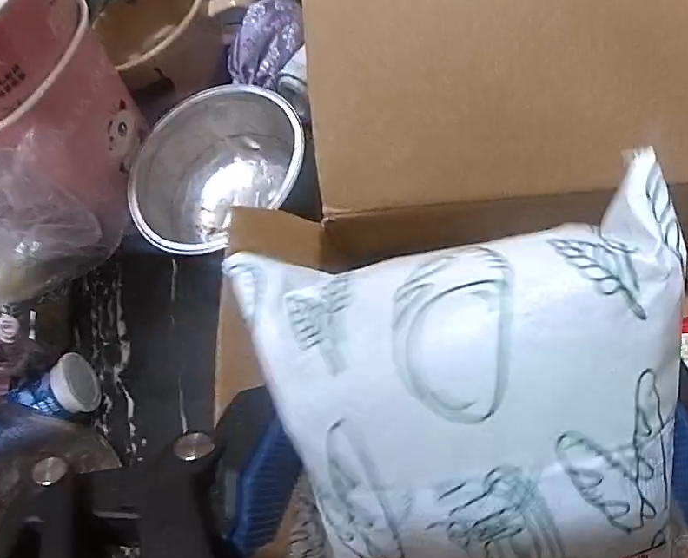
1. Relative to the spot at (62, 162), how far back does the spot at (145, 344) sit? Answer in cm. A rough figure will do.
7
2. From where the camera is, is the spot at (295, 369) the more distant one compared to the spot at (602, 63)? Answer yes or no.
no
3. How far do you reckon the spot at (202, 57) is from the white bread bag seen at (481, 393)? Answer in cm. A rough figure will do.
27
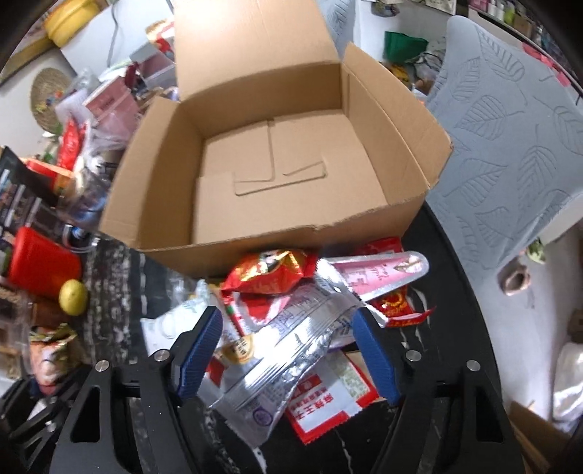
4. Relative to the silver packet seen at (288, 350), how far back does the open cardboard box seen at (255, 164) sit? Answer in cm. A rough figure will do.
17
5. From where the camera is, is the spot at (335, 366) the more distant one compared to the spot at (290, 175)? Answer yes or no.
no
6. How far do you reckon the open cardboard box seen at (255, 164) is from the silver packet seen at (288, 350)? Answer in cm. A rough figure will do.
23
